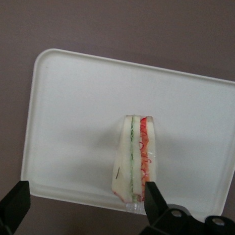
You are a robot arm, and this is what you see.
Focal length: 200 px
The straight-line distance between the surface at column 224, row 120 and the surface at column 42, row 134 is 12.6 inches.
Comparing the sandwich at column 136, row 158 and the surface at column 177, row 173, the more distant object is the surface at column 177, row 173.
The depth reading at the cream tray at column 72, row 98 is 13.1 inches.
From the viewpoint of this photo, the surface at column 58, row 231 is 14.3 inches away.
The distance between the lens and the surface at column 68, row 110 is 13.2 inches.
